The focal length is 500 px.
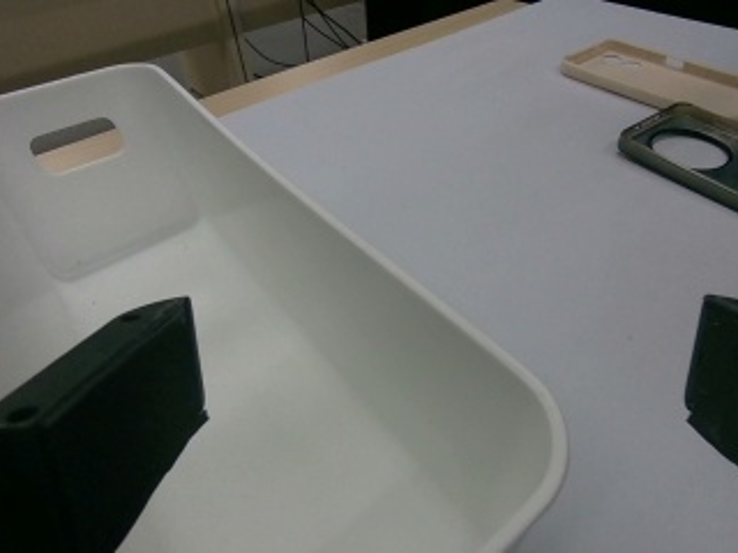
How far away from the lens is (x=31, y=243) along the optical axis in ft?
0.881

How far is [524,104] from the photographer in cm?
40.9

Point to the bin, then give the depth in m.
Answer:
(377, 263), 0.143 m

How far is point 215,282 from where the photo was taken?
0.280m

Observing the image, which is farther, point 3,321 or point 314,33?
point 314,33

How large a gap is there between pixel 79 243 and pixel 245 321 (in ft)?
0.360

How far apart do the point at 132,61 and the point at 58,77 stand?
19.7cm

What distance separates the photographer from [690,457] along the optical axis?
186 millimetres

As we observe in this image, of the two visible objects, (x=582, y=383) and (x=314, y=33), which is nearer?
(x=582, y=383)

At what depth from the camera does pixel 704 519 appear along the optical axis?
6.65 inches

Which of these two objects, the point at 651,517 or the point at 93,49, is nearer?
the point at 651,517

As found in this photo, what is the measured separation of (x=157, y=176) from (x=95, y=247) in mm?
54

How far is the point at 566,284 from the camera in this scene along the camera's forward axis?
0.849 feet

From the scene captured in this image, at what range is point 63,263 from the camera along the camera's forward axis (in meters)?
0.285

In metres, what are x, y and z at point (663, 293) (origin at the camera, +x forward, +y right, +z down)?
(0.249, 0.153, 0.009)

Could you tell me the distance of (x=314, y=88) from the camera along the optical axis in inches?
18.27

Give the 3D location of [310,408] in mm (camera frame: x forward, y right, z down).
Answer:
(217, -25, 57)

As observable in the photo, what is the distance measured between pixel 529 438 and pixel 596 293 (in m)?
0.163
